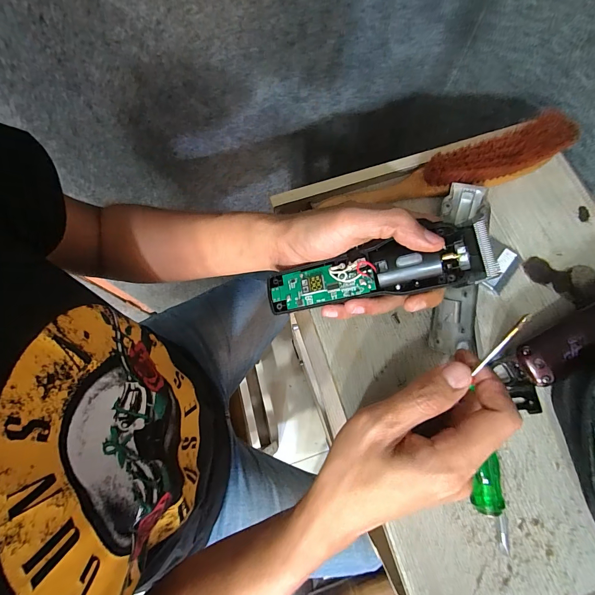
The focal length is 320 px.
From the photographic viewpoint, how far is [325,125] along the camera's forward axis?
56.4 cm

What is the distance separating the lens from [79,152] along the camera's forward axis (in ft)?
1.47

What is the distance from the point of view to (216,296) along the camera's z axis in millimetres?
638

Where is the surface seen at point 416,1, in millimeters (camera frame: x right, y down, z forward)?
(155, -384, 420)

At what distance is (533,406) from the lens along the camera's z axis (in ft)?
0.86

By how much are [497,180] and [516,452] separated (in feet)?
0.81

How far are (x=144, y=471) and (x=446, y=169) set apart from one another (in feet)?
1.24

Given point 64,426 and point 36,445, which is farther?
point 64,426

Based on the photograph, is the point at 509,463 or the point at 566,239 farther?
the point at 566,239

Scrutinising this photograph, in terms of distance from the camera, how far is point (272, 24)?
1.263ft

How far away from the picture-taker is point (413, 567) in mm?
234

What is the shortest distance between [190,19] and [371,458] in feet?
1.50

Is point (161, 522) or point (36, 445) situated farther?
point (161, 522)

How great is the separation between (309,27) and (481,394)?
18.02 inches

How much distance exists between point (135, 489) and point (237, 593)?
110 mm

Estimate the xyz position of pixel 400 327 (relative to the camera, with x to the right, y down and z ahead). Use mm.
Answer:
(91, 27, 289)

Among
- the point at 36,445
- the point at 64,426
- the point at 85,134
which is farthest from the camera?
the point at 85,134

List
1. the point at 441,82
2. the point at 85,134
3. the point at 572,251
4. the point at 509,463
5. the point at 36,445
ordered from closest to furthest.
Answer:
the point at 36,445 < the point at 509,463 < the point at 572,251 < the point at 85,134 < the point at 441,82

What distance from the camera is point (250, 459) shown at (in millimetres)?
566

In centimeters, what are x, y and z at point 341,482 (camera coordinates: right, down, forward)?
(2.7, 11.7, 20.4)

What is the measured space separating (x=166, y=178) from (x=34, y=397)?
17.12 inches

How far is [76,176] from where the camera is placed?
0.48m

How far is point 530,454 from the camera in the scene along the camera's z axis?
25.5 centimetres
